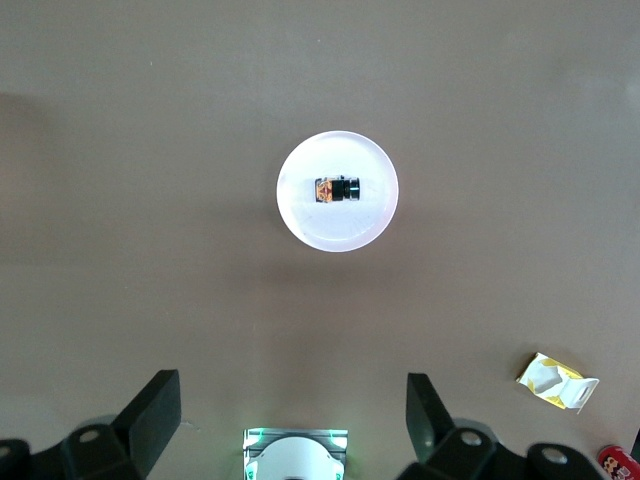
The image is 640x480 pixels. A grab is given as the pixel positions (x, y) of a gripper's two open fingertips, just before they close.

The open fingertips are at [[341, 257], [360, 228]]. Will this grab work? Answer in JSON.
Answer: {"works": false, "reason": "off_balance"}

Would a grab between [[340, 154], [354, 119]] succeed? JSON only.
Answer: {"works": true}

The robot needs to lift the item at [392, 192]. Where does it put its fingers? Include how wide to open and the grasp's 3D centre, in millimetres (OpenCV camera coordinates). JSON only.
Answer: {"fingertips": [[334, 226], [343, 260]], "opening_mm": 59, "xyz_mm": [27, 4, 625]}

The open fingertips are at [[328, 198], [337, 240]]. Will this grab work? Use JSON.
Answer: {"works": false, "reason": "finger_hits_object"}

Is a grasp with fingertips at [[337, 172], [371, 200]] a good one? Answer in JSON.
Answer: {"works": false, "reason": "slips"}

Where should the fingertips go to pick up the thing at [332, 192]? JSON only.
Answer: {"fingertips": [[336, 171], [337, 205]]}

